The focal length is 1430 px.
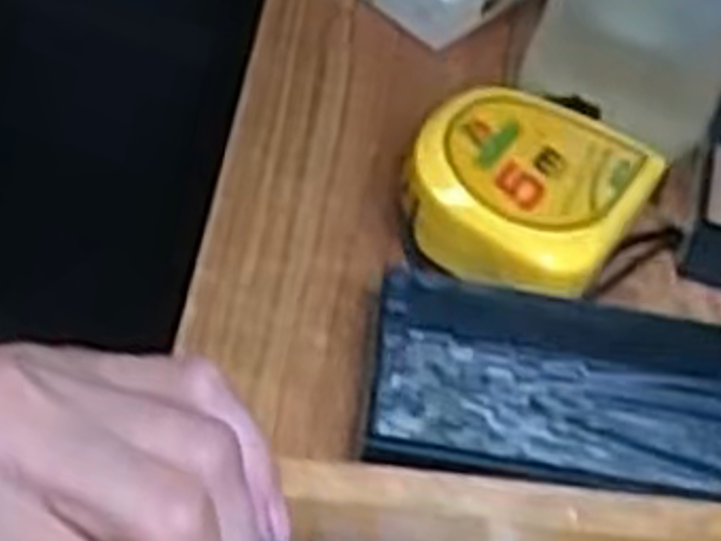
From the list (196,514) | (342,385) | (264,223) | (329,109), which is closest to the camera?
(196,514)

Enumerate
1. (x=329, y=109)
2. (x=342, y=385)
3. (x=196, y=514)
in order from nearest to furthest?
1. (x=196, y=514)
2. (x=342, y=385)
3. (x=329, y=109)

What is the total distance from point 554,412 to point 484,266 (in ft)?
0.16

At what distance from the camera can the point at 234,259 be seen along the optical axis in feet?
1.45

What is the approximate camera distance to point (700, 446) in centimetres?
42.0

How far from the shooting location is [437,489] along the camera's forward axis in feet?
1.18

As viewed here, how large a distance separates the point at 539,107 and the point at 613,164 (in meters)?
0.03

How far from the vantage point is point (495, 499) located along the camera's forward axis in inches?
14.12

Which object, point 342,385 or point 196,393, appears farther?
point 342,385

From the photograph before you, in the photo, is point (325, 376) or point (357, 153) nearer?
point (325, 376)

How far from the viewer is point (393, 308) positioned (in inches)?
16.76

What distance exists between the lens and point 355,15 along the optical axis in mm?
549

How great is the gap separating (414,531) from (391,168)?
0.501 ft

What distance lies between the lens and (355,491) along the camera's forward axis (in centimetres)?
35.4

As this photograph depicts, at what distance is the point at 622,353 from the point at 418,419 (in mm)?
65

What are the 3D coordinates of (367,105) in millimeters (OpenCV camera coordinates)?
(3, -59, 508)

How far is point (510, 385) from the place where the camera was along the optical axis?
419mm

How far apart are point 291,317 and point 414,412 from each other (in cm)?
5.2

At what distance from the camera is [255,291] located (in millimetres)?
438

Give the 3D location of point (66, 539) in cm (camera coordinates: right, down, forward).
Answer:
(-6.1, 5.6, 29.4)

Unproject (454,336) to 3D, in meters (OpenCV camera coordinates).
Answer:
(0.028, 0.019, 0.424)

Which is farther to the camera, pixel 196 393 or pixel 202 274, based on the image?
pixel 202 274

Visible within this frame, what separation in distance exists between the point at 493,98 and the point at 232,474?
185mm
